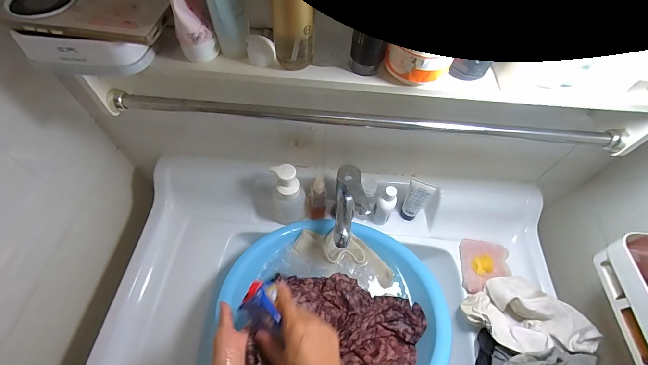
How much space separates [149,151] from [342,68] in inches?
22.30

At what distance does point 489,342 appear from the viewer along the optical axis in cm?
52.8

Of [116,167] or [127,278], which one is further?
[116,167]

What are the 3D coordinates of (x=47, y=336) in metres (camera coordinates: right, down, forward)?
(-0.481, 0.267, 0.526)

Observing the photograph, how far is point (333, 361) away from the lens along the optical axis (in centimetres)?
35.8

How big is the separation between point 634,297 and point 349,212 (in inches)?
16.36

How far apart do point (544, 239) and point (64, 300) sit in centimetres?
101.1

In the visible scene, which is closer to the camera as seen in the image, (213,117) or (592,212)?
(592,212)

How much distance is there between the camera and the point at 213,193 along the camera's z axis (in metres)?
0.653

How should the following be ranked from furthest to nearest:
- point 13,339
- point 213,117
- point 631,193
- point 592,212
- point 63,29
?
point 213,117
point 592,212
point 631,193
point 13,339
point 63,29

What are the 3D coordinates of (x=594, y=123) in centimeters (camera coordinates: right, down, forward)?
(40.0, -8.7, 44.7)

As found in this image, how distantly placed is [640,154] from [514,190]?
7.81 inches

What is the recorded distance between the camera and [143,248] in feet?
1.971

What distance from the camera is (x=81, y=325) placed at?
597mm

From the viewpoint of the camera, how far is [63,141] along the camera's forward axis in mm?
513

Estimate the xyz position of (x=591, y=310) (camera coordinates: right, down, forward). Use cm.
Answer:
(52.6, 25.1, 59.4)

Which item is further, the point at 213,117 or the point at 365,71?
the point at 213,117

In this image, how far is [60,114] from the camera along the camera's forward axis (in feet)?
1.630

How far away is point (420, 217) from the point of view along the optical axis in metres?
0.686

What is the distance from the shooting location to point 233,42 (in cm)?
33.4

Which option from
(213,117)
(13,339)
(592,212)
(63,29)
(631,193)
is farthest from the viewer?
(213,117)

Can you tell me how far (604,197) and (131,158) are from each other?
0.993m

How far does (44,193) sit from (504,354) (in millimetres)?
808
